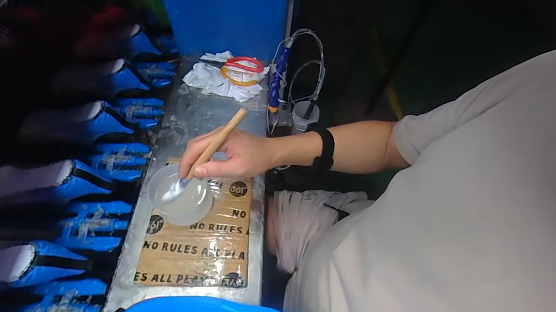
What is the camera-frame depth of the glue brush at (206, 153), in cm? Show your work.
Edges: (244, 108), (165, 202)
Actual size across the line of sight: about 16.0 cm
Size in the image = sqrt((244 - 165)^2 + (202 - 108)^2) = 123 px
Focal length: about 260 px
Distance from the camera = focal length * actual size / size in the image = 260 * 16.0 / 123 = 33.8 cm
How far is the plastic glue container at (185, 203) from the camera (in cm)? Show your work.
Edges: (150, 179), (208, 212)
Actual size across the line of sight: about 11.5 cm
Size in the image = sqrt((208 - 150)^2 + (212 - 179)^2) = 67 px
Distance from the camera = focal length * actual size / size in the image = 260 * 11.5 / 67 = 44.6 cm
